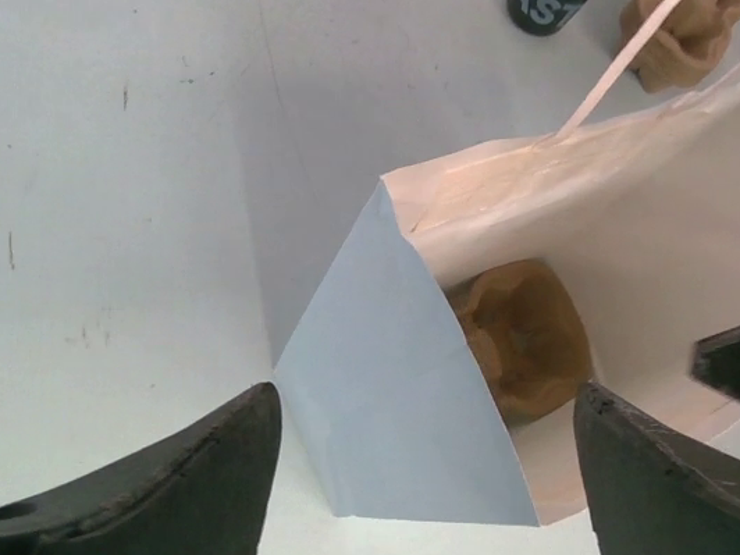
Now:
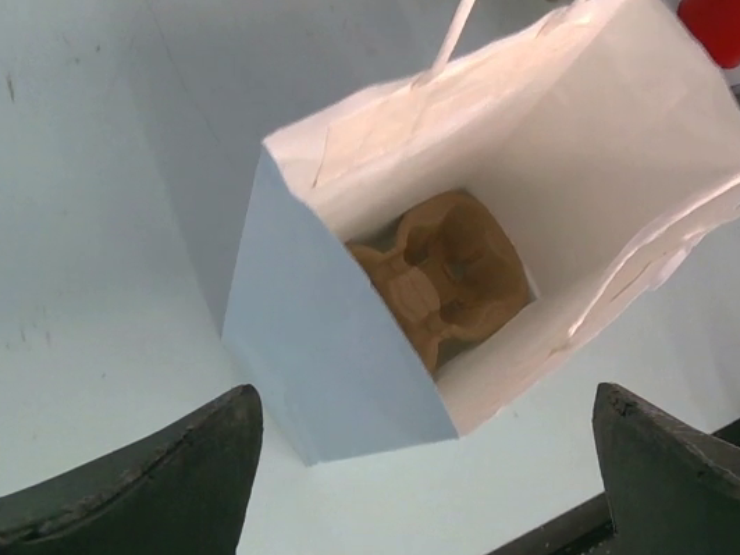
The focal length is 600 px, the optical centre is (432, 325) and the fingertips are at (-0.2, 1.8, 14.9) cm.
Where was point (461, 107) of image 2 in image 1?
[568, 177]
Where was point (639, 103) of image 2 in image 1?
out of view
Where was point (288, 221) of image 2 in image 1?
[389, 258]
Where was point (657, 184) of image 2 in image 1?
out of view
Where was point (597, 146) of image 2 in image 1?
[693, 238]
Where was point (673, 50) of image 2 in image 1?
out of view
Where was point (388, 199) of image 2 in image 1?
[474, 256]
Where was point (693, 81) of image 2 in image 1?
out of view
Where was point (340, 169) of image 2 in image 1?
[442, 217]
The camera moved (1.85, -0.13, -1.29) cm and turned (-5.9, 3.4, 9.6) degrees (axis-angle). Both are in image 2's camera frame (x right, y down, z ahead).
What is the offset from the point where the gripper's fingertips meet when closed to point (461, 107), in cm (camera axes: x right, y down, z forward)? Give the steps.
In image 1: (568, 177)
Lens distortion: small
Corrected for the turn = (568, 177) rotated by (5.9, -3.4, -9.6) degrees = (503, 93)
Parallax in x = 503 - 461 = 42 px
Pixels from centre = 503 - 432 = 71 px
Depth = (focal length * move right - pixels from centre * move ahead) / parallax = (600 * 1.85 - 71 * (-1.29)) / 42 = (1110 - (-91.59)) / 42 = 1201.59 / 42 = 28.6 cm
Right of the camera = (x - centre x) * depth / focal length = (461 - 432) * 28.6 / 600 = 1.4 cm
Down from the camera = (y - centre y) * depth / focal length = (107 - 325) * 28.6 / 600 = -10.4 cm
Offset = (right, down, depth) - fingertips = (1.4, -10.4, 28.6) - (-0.2, 1.8, 14.9) = (1.6, -12.2, 13.7) cm
If I closed now, would that point be between the fingertips? no
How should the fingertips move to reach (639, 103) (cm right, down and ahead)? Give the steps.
In image 1: out of view, so can't triangulate
Depth by eye ≈ 31.5 cm
Right of the camera = (x - centre x) * depth / focal length = (639 - 432) * 31.5 / 600 = 10.9 cm
Down from the camera = (y - centre y) * depth / focal length = (103 - 325) * 31.5 / 600 = -11.7 cm
Offset = (right, down, depth) - fingertips = (10.9, -11.7, 31.5) - (-0.2, 1.8, 14.9) = (11.1, -13.5, 16.6) cm
If I closed now, would that point be between the fingertips? no
